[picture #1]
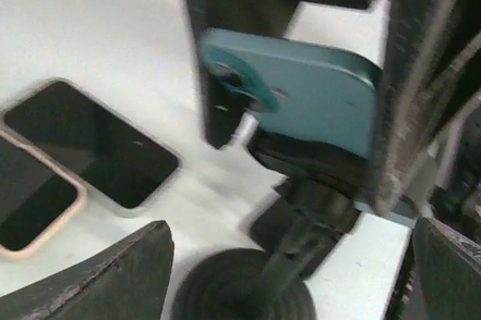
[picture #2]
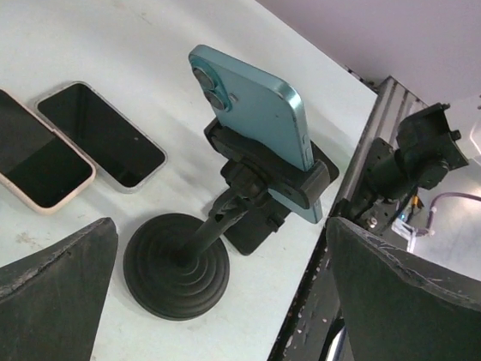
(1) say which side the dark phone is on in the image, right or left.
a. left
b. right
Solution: a
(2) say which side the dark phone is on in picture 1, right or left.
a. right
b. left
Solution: b
